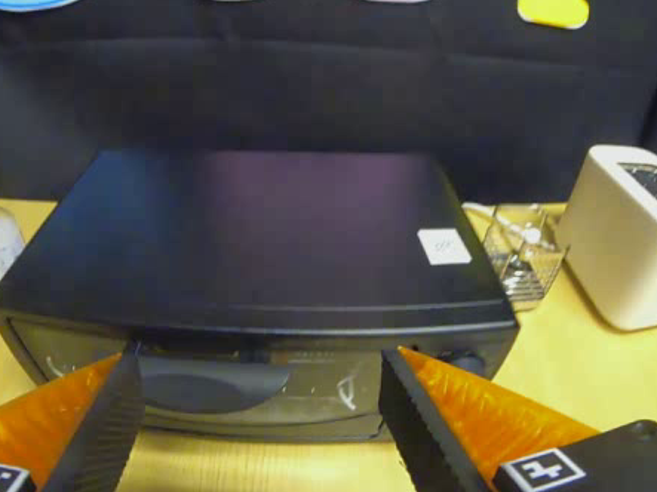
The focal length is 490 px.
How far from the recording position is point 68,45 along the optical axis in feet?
2.053

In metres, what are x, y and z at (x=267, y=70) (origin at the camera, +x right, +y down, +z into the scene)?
(-0.091, -0.315, 0.712)

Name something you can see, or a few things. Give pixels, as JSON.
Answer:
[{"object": "knob", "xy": [463, 360]}, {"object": "small white sticker", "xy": [444, 246]}, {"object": "wire rack", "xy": [522, 249]}, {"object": "toaster oven", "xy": [255, 282]}, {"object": "door handle", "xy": [211, 386]}]

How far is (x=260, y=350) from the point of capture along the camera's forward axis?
251 millimetres

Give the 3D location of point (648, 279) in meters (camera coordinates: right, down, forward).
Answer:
(0.315, 0.053, 0.402)

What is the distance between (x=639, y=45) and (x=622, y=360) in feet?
2.415

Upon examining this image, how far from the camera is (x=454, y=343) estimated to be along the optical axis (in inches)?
10.02

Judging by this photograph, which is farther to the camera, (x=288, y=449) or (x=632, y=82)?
(x=632, y=82)

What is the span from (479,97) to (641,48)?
40.0 cm

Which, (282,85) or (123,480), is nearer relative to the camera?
(123,480)

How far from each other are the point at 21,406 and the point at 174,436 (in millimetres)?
280

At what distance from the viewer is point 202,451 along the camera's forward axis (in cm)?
34.7

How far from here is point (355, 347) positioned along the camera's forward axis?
0.827 feet

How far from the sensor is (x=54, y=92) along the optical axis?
677 mm

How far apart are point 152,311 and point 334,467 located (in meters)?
0.210

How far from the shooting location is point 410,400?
13.0 centimetres

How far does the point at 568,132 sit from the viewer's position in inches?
34.21

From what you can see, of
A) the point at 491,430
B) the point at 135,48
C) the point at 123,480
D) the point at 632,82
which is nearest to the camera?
the point at 491,430
